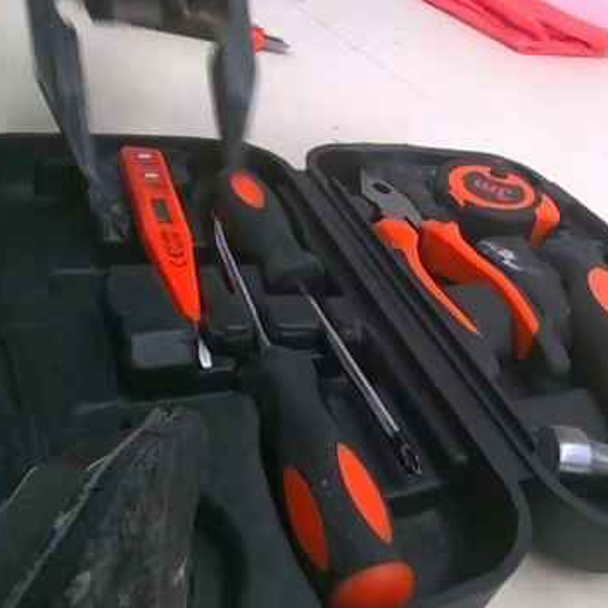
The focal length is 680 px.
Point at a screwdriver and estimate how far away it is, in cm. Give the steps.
Location: (158, 211)
Edges: (152, 263), (194, 248)
Size in pixels = sqrt((194 - 152)^2 + (263 - 248)^2) = 45 px
Real size: about 1.7 cm
Distance from the camera = focal length * real size / size in pixels = 680 * 1.7 / 45 = 25.7 cm
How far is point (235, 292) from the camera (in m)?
0.245
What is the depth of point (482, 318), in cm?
26.1
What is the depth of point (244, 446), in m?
0.186
